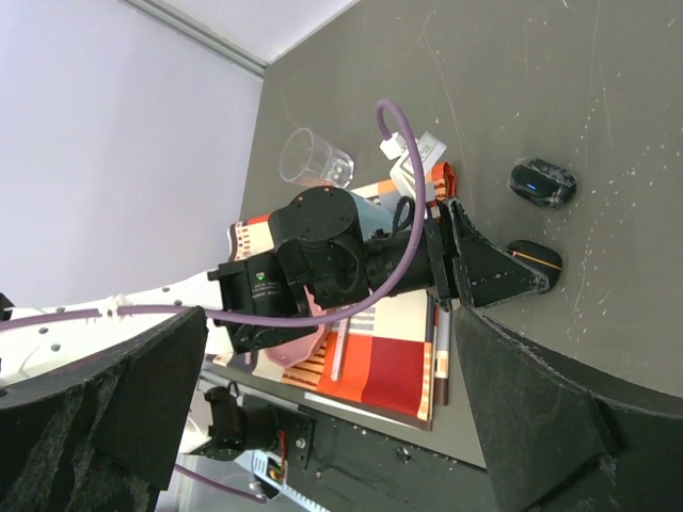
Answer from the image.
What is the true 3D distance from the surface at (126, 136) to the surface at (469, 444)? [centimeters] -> 81
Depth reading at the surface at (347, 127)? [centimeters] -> 69
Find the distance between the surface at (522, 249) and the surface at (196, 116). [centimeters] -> 78
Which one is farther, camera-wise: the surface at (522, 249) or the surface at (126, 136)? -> surface at (126, 136)
